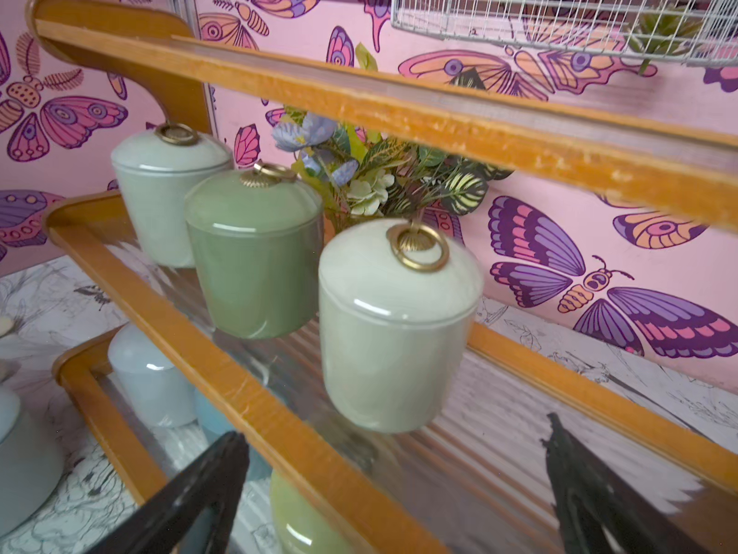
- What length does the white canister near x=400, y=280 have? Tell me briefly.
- I'd say 9.8 cm.
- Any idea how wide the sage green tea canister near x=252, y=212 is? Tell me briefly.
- Somewhere near 7.1 cm.
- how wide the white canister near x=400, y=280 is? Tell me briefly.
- 6.5 cm or so.
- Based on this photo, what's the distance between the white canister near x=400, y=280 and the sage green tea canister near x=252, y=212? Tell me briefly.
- approx 9.0 cm
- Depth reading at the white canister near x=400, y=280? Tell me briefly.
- Looks like 12.4 cm.
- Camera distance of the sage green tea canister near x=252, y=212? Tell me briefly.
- The sage green tea canister near x=252, y=212 sits about 16.2 cm away.
